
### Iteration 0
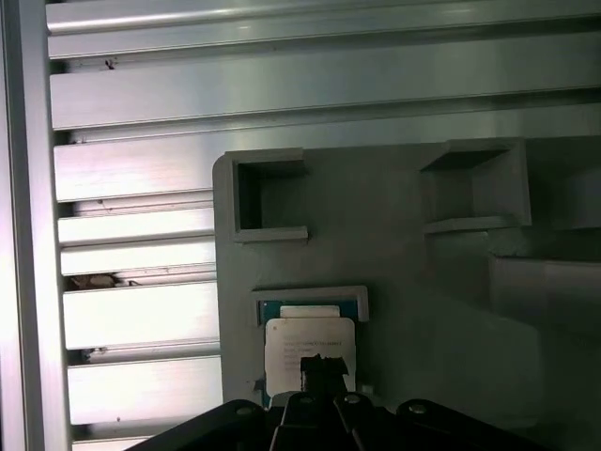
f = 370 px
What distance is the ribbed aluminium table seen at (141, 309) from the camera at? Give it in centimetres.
19.8 cm
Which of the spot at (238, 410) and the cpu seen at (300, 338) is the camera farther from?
The cpu seen at (300, 338)
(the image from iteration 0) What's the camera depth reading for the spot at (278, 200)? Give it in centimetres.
19.4 cm
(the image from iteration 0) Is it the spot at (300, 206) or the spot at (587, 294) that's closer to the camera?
The spot at (587, 294)

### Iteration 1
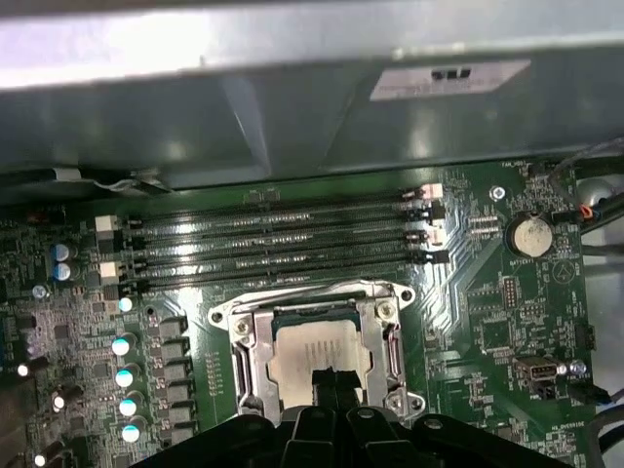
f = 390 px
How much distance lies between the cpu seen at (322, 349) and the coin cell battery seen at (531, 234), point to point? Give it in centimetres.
12.0 cm
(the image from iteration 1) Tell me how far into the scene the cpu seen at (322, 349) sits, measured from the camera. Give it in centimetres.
18.6 cm
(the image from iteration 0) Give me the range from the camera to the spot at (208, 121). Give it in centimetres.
20.2 cm
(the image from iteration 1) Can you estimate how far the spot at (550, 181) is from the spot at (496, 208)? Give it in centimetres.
3.2 cm
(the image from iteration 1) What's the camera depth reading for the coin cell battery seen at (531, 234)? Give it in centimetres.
19.3 cm
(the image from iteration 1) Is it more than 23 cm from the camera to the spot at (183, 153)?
No
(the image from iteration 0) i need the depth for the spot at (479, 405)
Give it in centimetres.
19.0 cm
